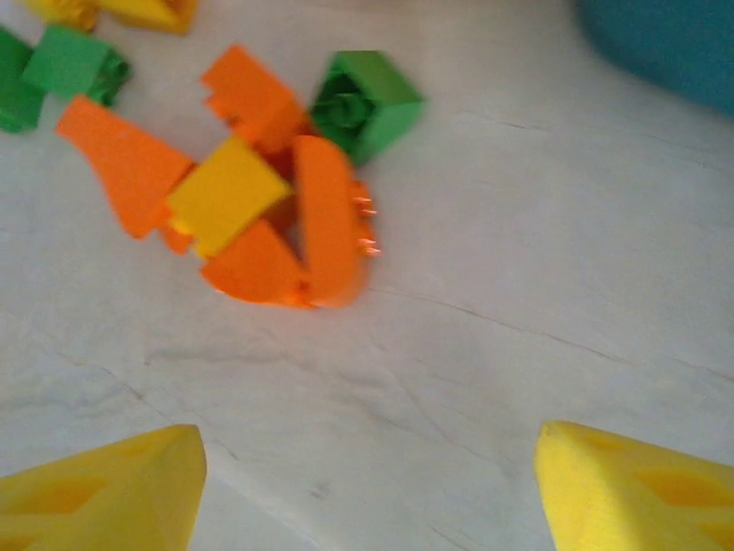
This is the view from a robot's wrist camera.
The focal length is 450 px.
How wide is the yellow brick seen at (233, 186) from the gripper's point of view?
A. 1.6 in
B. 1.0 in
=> A. 1.6 in
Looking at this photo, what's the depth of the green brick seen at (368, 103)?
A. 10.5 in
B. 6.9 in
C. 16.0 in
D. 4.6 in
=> B. 6.9 in
